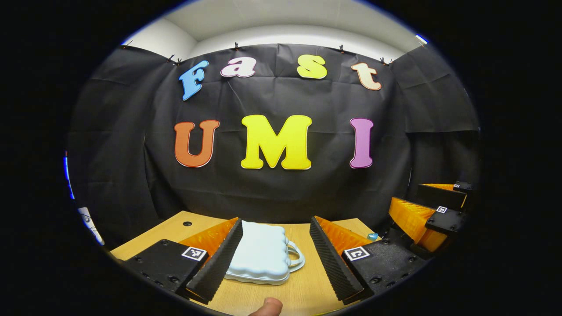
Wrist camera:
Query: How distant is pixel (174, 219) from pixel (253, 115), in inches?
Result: Approximately 30.5 inches
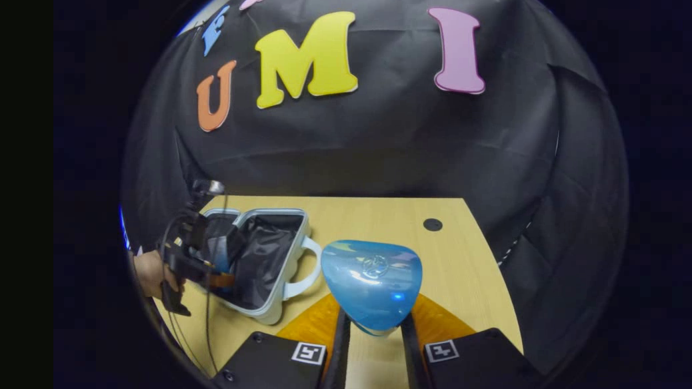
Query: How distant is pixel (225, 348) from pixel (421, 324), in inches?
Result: Approximately 19.2 inches
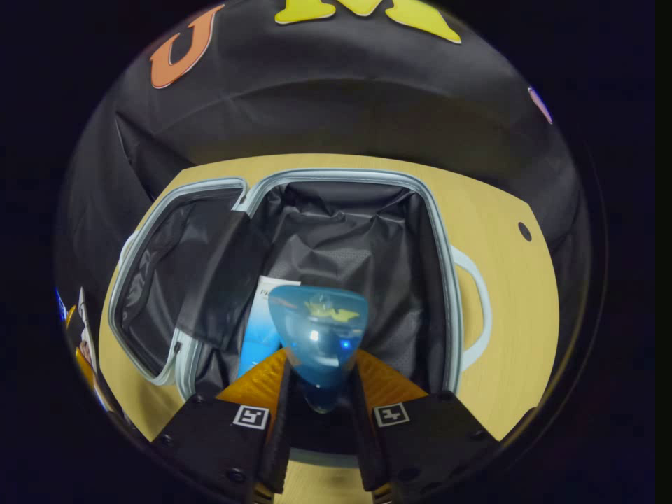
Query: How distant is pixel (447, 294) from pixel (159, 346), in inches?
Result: Approximately 13.2 inches
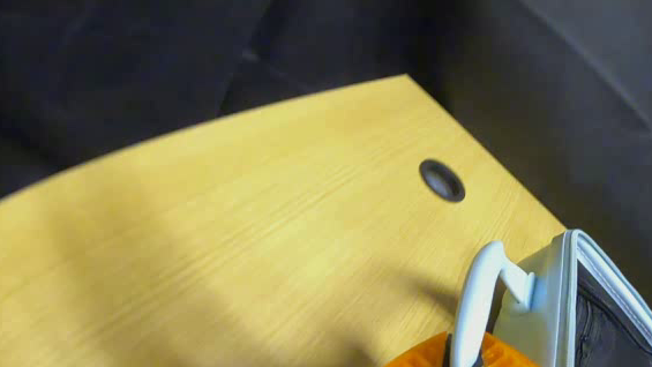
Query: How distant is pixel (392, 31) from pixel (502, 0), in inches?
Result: Approximately 5.8 inches
